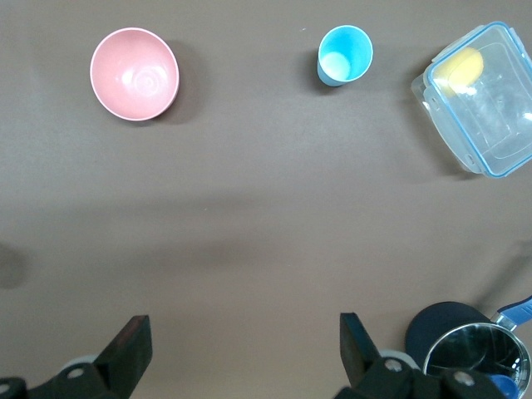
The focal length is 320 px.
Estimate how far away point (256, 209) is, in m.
0.56
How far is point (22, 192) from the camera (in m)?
0.56
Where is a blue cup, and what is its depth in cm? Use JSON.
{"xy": [346, 47], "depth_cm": 49.7}
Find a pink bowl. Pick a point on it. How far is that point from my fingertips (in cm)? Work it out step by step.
Where the fingertips would meet: at (246, 317), depth ≈ 16.4 cm
Pink bowl: at (134, 66), depth ≈ 51.7 cm
Ahead = object depth − fingertip depth = 51.7 − 16.4 = 35.3 cm
Right of the fingertips ≈ -20.6 cm
Down from the fingertips ≈ -27.8 cm
Total distance = √(ahead² + right² + down²) = √(35.3² + (-20.6)² + (-27.8)²) = 49.4 cm
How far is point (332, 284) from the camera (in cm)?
58.1
